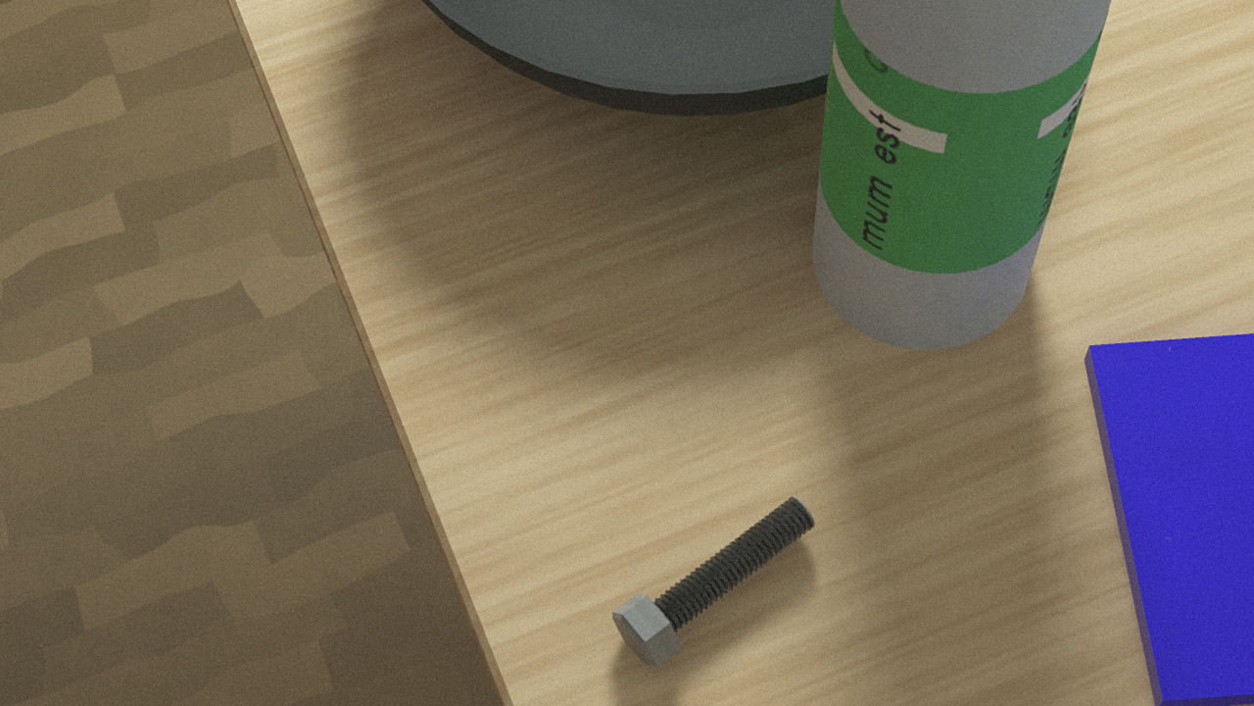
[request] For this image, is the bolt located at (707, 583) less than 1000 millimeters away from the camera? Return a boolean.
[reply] True
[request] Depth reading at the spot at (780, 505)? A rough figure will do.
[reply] The camera sees the spot at (780, 505) at a depth of 468 millimeters.
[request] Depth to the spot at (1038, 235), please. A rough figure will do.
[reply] The spot at (1038, 235) lies at roughly 476 millimeters from the camera.
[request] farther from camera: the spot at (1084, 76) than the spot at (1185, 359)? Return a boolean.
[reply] False
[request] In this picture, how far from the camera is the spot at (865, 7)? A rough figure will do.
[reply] Judging by eye, the spot at (865, 7) is 396 millimeters from the camera.
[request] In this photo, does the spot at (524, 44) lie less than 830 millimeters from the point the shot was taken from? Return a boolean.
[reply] True
